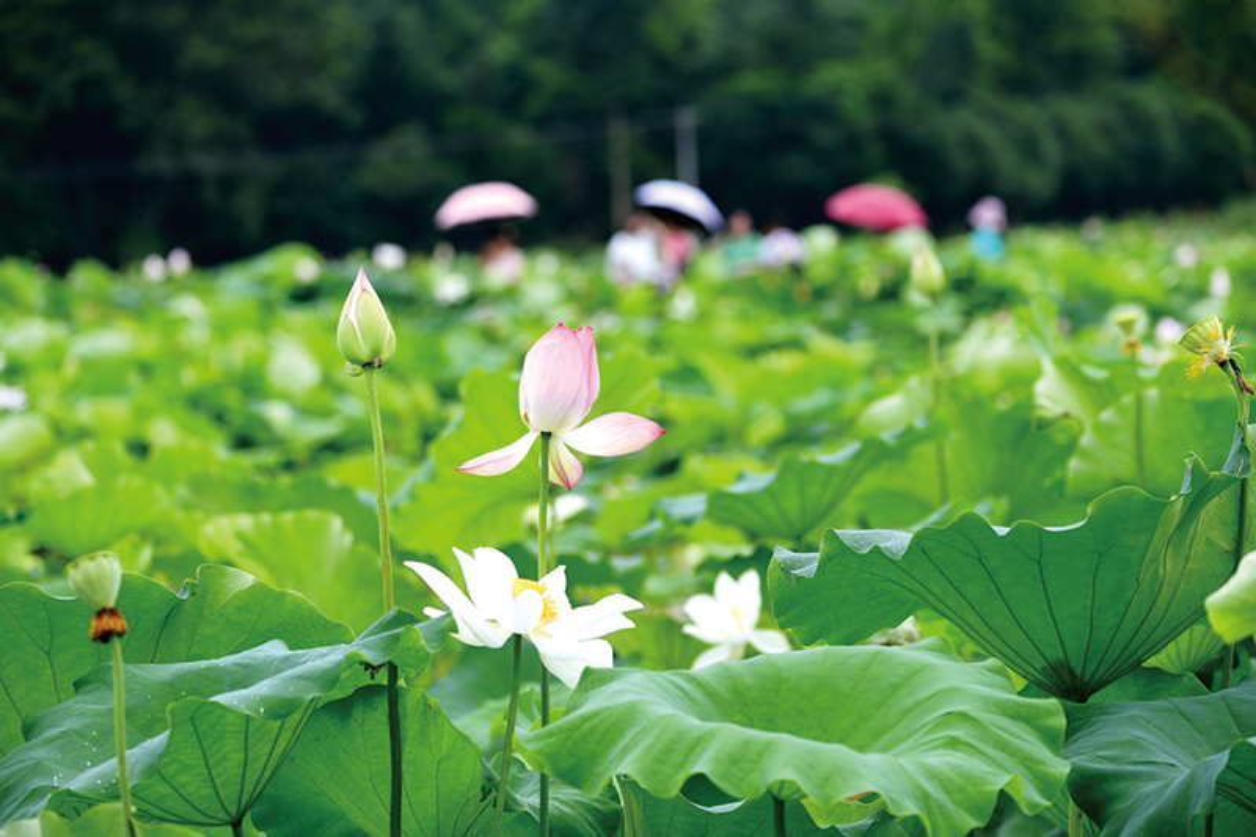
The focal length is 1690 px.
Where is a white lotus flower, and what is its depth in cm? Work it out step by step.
Pixel: (528, 613)
Opposite edges: (405, 562), (609, 644)
Size in the image = sqrt((609 - 405)**2 + (644 - 562)**2) = 220 px
Real size ~ 21.9 cm
Depth = focal length * real size / size in the image = 1690 * 21.9 / 220 = 168.2 cm
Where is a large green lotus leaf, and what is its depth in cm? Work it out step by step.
Pixel: (1029, 584)
Opposite edges: (774, 600), (1233, 569)
Size in the image = sqrt((1233 - 774)**2 + (600 - 569)**2) = 460 px
Real size ~ 46.0 cm
Depth = focal length * real size / size in the image = 1690 * 46.0 / 460 = 169.0 cm
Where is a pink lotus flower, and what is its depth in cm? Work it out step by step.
Pixel: (565, 410)
Opposite edges: (550, 478), (592, 330)
Size in the image = sqrt((592 - 550)**2 + (478 - 330)**2) = 154 px
Real size ~ 15.4 cm
Depth = focal length * real size / size in the image = 1690 * 15.4 / 154 = 169.0 cm
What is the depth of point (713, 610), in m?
2.327
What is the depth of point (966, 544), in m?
1.677
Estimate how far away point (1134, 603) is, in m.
1.690
